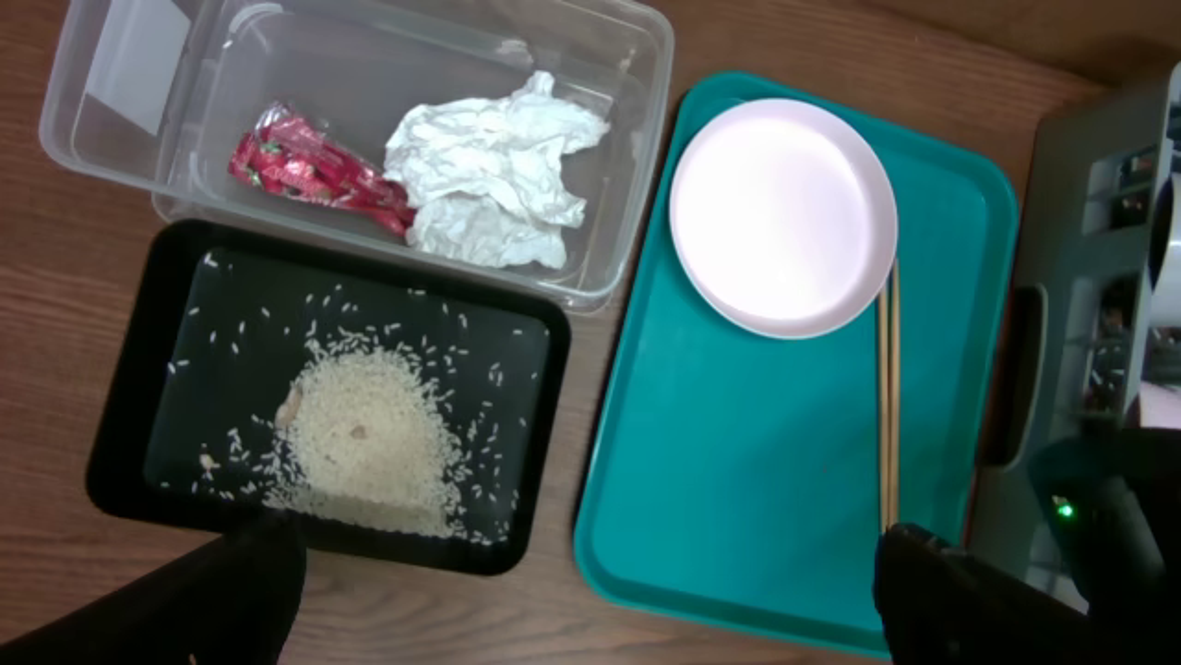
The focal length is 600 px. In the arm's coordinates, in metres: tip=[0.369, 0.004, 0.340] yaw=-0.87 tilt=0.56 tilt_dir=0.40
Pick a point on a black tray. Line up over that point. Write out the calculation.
Black tray: at (227, 386)
Where the gripper would land: (501, 417)
Gap right in the picture ≈ -0.185 m
Gap up in the picture ≈ 0.020 m
Picture right, in the arm's axes = (cos(yaw), sin(yaw)) = (cos(-0.87), sin(-0.87)) = (0.645, -0.764)
Picture up, in the arm's axes = (-sin(yaw), cos(yaw)) = (0.764, 0.645)
Move = gap right · picture right + gap up · picture up = -0.185 · (0.645, -0.764) + 0.020 · (0.764, 0.645) = (-0.104, 0.154) m
Goal = tip + move = (0.369, 0.004) + (-0.104, 0.154) = (0.265, 0.158) m
Length of the move = √((-0.104)² + 0.154²) = 0.186 m
Lined up before the move (within 0.02 m)? 0.186 ≥ 0.02, so no
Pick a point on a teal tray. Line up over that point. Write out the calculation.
Teal tray: at (727, 529)
Where the gripper would land: (501, 417)
Gap right in the picture ≈ 0.174 m
Gap up in the picture ≈ -0.085 m
Picture right, in the arm's axes = (cos(yaw), sin(yaw)) = (cos(-0.87), sin(-0.87)) = (0.645, -0.764)
Picture up, in the arm's axes = (-sin(yaw), cos(yaw)) = (0.764, 0.645)
Move = gap right · picture right + gap up · picture up = 0.174 · (0.645, -0.764) + (-0.085) · (0.764, 0.645) = (0.047, -0.188) m
Goal = tip + move = (0.369, 0.004) + (0.047, -0.188) = (0.416, -0.184) m
Length of the move = √(0.047² + (-0.188)²) = 0.194 m
Lined up before the move (within 0.02 m)? 0.194 ≥ 0.02, so no
